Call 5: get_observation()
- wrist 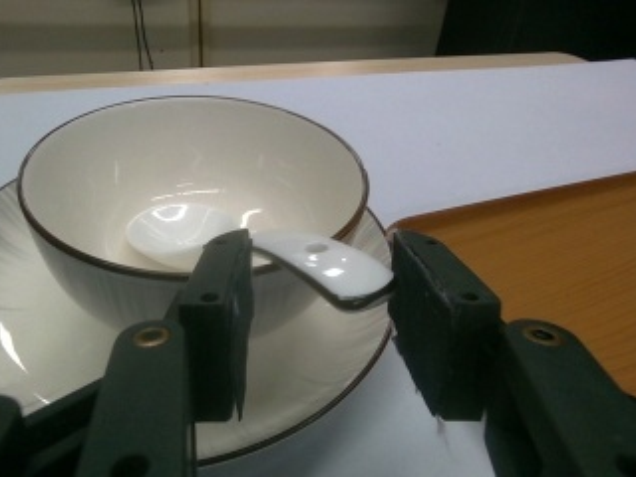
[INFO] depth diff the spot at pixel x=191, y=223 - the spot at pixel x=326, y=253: 9.3 cm
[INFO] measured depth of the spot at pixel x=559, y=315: 21.1 cm
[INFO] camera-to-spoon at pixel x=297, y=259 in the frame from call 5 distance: 8.8 cm
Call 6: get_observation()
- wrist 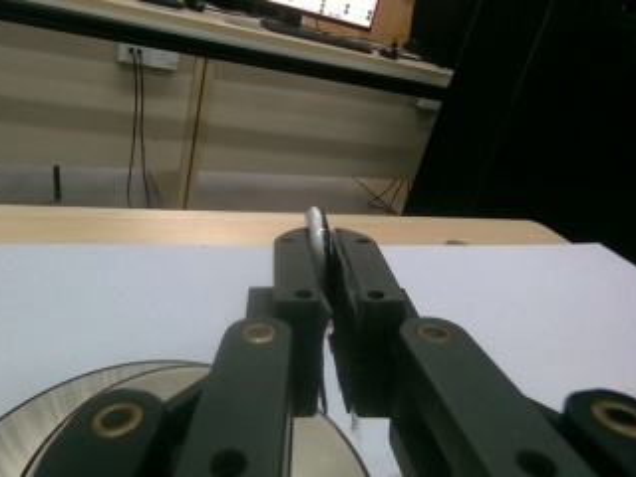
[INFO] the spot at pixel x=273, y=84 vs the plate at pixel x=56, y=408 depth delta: 124.6 cm
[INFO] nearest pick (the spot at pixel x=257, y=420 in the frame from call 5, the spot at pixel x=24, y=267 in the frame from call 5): The spot at pixel x=257, y=420 in the frame from call 5
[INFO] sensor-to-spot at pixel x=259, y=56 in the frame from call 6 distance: 100.7 cm
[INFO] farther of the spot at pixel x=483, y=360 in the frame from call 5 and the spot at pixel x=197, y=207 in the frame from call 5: The spot at pixel x=197, y=207 in the frame from call 5
